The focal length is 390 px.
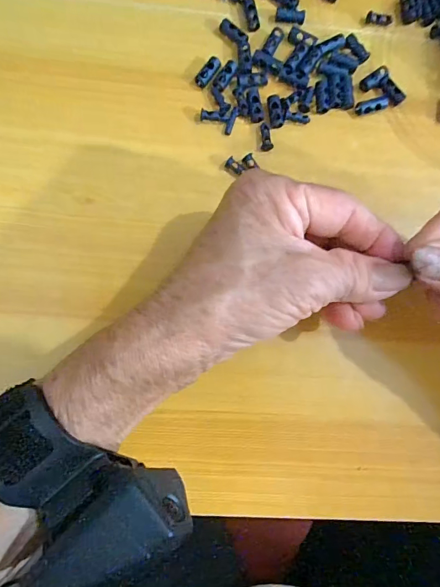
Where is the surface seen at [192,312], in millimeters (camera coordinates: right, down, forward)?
(-11, 7, 151)

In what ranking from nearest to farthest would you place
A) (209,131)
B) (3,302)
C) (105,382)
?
(105,382) < (3,302) < (209,131)

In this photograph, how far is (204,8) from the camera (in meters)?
0.244

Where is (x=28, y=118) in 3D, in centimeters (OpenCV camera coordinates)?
(-11.1, -10.2, 22.5)

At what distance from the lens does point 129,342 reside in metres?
0.155

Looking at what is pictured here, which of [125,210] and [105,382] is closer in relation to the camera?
[105,382]

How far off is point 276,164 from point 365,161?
0.188ft

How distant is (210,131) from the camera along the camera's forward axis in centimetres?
23.5

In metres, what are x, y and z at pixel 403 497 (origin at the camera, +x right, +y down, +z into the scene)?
(0.105, 0.117, 0.222)

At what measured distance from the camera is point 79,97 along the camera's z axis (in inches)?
9.02

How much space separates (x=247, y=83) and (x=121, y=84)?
0.076 meters

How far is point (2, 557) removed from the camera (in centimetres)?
16.4

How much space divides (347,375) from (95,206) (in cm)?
17.5

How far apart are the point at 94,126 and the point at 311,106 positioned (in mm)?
132

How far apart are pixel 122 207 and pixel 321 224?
11.4 cm

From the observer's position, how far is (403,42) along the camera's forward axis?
25.4cm

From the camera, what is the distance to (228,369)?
0.218 metres

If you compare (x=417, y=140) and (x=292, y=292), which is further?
(x=417, y=140)

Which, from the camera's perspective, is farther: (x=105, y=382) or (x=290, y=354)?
(x=290, y=354)

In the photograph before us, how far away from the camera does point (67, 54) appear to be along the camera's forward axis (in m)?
0.232

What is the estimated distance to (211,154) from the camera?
233 millimetres

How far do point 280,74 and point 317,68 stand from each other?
0.024 m

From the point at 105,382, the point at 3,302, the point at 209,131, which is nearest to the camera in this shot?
the point at 105,382
